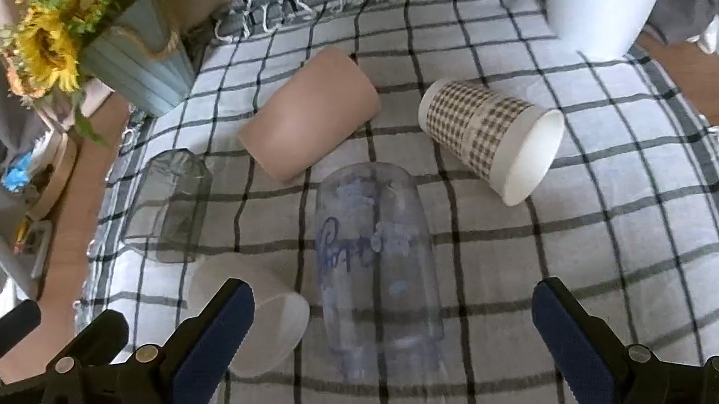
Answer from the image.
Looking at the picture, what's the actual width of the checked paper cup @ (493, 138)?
5.8cm
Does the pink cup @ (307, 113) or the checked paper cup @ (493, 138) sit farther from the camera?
the pink cup
